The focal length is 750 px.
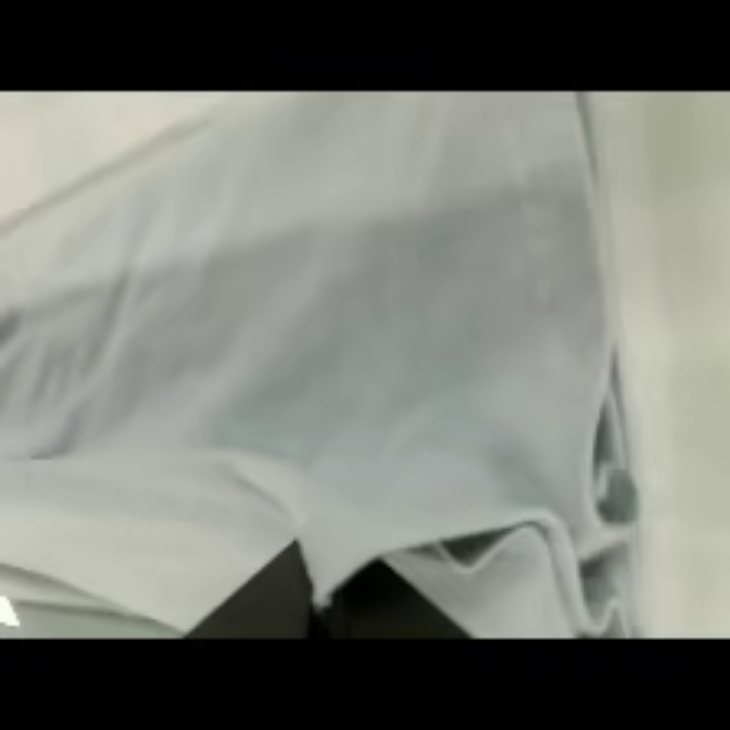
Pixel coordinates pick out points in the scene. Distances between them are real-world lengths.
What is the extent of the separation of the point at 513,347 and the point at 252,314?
97 mm

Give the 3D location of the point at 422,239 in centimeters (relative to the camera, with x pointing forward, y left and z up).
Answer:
(23.2, -3.3, 5.2)

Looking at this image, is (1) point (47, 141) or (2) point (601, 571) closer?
(2) point (601, 571)

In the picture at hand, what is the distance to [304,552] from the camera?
0.177 m

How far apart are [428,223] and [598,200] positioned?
0.168ft

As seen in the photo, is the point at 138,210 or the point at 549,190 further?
the point at 138,210

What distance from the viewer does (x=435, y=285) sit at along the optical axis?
9.21 inches

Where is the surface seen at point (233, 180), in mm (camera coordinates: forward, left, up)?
(263, 30, 79)

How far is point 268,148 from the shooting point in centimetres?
25.0

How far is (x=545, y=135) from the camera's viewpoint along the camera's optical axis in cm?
20.1

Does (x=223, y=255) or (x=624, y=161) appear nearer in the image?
(x=624, y=161)

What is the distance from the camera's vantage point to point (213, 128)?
0.855ft

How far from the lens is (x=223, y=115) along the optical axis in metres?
0.256

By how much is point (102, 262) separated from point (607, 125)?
0.205 metres

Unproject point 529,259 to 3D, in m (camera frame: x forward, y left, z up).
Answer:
(0.215, -0.061, 0.042)

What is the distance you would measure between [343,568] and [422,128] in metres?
0.132

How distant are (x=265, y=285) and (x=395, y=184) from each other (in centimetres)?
6.1

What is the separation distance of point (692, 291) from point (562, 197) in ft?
0.139

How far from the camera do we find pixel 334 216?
24.3cm

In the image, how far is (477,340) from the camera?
231 millimetres

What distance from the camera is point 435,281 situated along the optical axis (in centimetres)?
23.4
